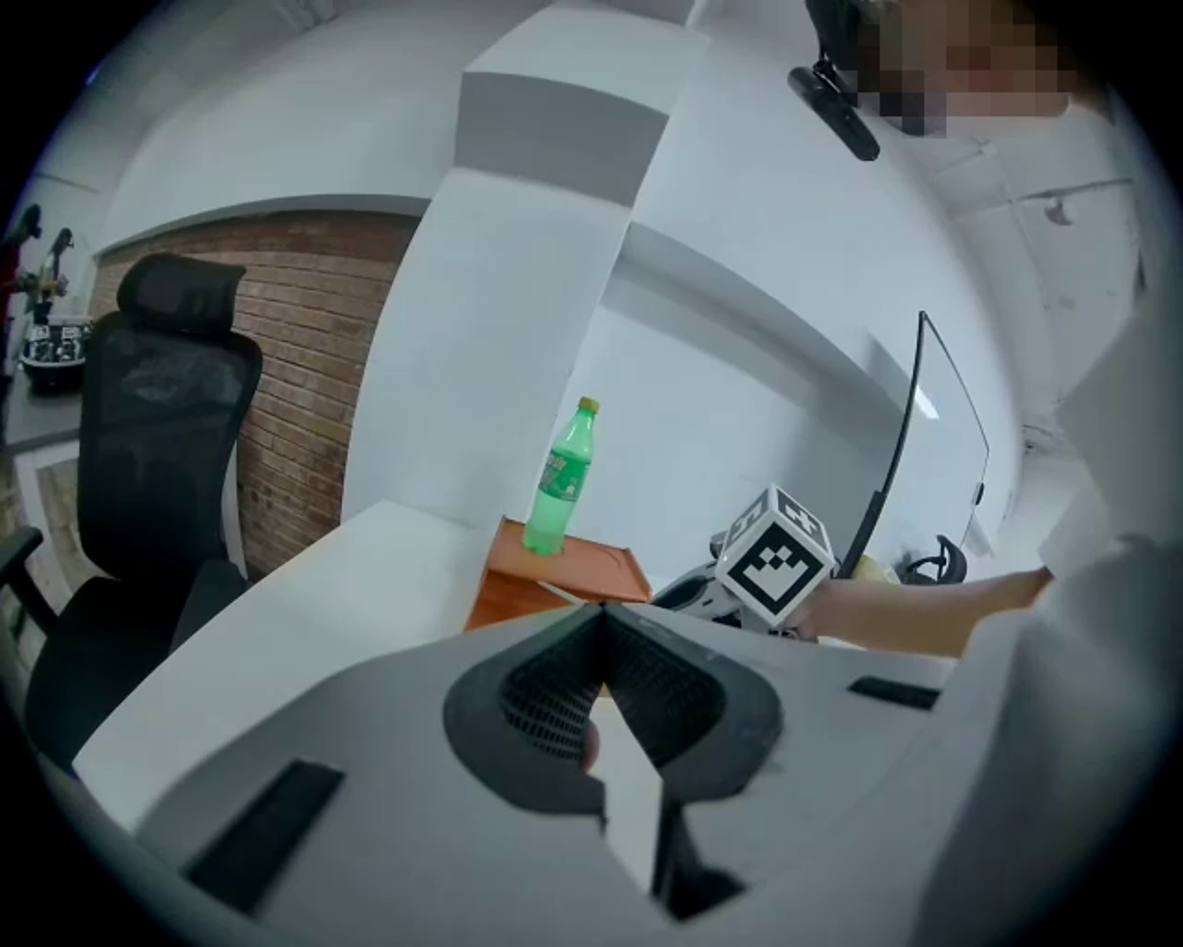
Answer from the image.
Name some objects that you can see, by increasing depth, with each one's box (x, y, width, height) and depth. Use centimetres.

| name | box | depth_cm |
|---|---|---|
| green plastic bottle | [523, 398, 76, 157] | 37.8 |
| orange wooden box | [466, 518, 186, 113] | 40.9 |

